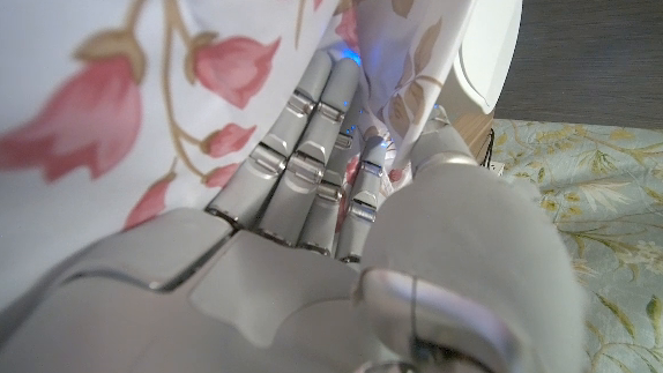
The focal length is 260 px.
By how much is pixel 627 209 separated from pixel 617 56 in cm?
129.2

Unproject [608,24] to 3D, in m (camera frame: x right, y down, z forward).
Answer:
(1.355, -0.730, 1.256)

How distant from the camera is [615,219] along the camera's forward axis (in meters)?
0.494

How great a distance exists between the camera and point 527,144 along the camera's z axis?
72.3 centimetres

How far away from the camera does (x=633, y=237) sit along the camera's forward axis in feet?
1.408

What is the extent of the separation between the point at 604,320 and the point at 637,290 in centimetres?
7.4

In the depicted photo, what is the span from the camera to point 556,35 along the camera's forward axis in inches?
54.76

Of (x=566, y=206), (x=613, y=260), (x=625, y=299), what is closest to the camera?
(x=625, y=299)

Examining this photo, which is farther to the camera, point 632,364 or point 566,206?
point 566,206

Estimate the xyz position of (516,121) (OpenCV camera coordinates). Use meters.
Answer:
(0.548, -0.176, 0.756)

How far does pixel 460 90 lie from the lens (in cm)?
28.4

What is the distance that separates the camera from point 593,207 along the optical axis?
54.6 cm

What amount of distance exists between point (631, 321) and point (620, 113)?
1.621 meters

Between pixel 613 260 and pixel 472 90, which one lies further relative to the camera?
pixel 613 260

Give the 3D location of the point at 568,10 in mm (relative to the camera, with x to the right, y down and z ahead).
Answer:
(1221, -833, 1322)

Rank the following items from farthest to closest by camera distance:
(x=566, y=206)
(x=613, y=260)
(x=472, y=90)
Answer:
(x=566, y=206) > (x=613, y=260) > (x=472, y=90)

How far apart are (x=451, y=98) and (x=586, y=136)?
0.655m

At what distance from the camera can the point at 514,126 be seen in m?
0.760

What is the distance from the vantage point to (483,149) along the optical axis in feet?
2.045

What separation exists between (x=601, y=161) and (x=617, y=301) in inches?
18.13

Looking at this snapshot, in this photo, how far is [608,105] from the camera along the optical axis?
1.363 m

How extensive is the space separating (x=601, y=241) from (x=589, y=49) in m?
1.460
